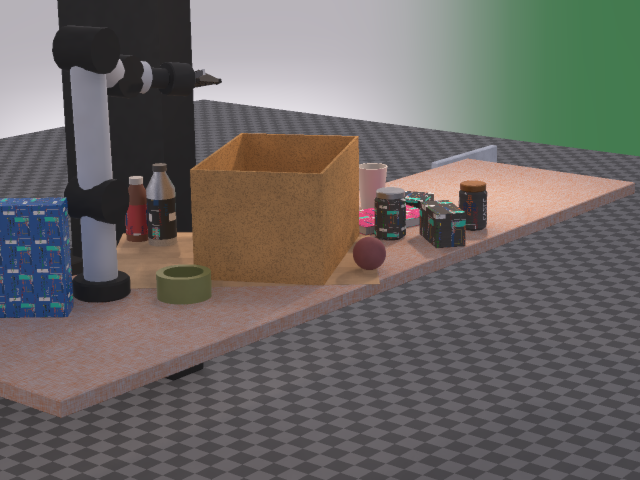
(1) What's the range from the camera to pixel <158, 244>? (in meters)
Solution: 3.03 m
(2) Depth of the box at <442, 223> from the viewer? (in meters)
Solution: 2.97 m
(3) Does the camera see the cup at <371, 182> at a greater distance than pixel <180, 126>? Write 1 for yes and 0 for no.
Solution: 0
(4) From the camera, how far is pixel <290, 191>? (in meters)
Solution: 2.70 m
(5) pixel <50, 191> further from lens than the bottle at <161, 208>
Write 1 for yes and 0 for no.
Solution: 1
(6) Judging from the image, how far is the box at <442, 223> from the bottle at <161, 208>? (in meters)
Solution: 0.59 m
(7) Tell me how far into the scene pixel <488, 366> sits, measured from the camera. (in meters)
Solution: 4.35 m
